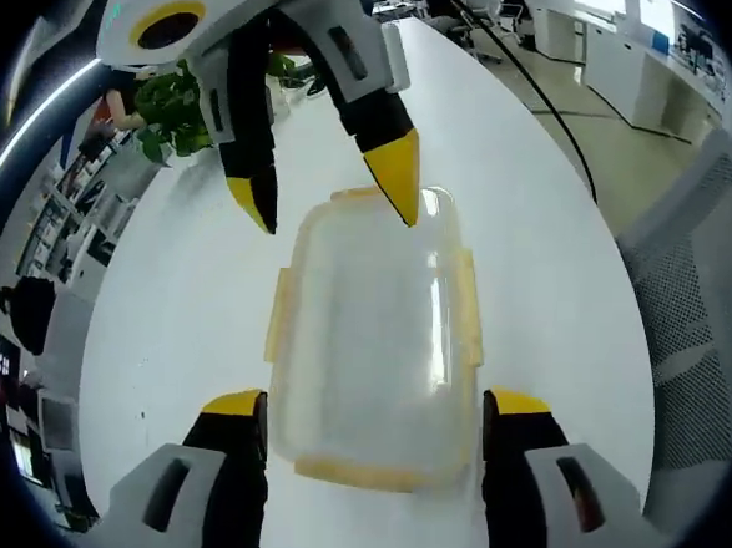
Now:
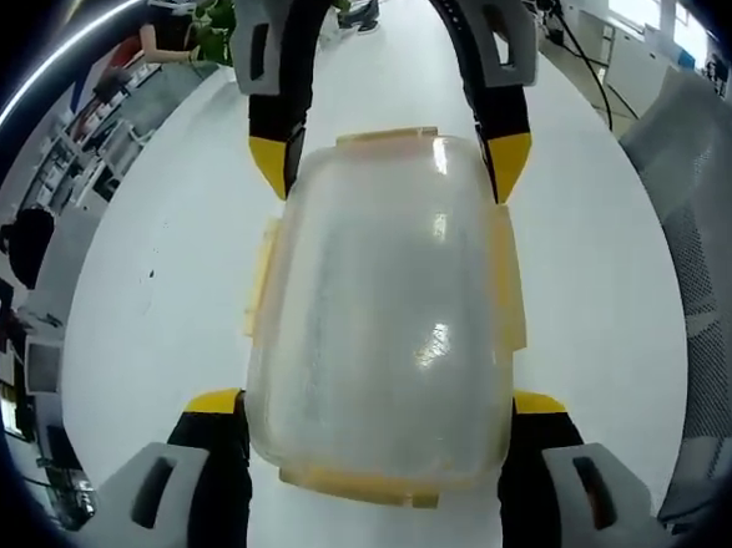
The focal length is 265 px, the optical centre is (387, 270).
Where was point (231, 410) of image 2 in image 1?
on the gripper
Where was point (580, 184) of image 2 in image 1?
[550, 355]
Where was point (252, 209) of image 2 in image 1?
[210, 382]
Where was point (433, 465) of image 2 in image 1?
moved
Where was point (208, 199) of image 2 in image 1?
[175, 350]
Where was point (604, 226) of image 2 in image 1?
[568, 410]
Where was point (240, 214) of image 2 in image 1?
[201, 383]
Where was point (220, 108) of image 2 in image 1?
[179, 208]
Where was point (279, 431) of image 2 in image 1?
moved
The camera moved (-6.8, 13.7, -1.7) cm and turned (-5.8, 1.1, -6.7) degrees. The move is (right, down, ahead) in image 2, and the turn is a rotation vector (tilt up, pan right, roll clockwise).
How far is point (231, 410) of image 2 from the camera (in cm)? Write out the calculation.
Same point in image 1: it moves with the camera, so can't triangulate
Depth by eye ≈ 7.3 cm
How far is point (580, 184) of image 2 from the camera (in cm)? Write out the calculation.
Same point in image 1: (550, 355)
Lens distortion: too large to triangulate
Depth by eye ≈ 18.4 cm
